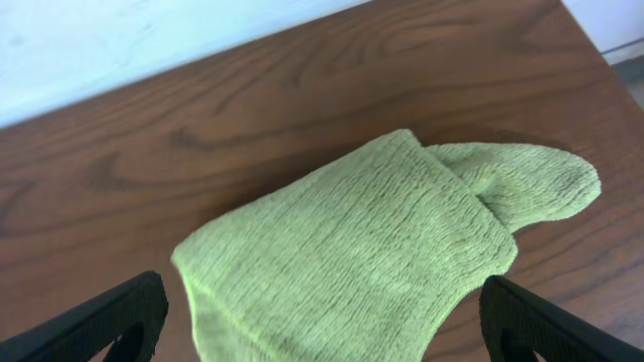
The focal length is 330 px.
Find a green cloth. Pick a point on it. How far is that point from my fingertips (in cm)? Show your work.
Where the fingertips would meet: at (318, 299), depth ≈ 9.5 cm
Green cloth: at (329, 273), depth ≈ 20.3 cm
Forward = object depth - fingertip depth = 20.3 - 9.5 = 10.8 cm
Right of the fingertips ≈ 0.7 cm
Down from the fingertips ≈ 2.3 cm
Straight-line distance = √(forward² + right² + down²) = √(10.8² + 0.7² + 2.3²) = 11.1 cm
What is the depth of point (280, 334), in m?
0.20
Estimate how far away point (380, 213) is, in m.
0.21
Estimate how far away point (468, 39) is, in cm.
29.7
